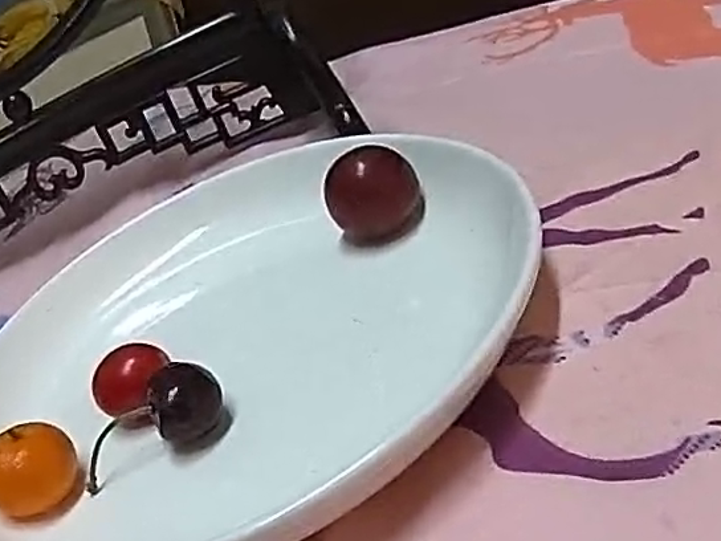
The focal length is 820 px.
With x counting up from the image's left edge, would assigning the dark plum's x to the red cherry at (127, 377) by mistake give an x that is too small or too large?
too large
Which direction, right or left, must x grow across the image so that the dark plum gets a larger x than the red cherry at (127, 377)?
right
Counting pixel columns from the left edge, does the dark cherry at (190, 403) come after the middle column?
no
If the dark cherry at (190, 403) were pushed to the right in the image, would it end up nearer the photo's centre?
yes
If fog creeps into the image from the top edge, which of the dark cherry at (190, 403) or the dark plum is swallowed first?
the dark plum
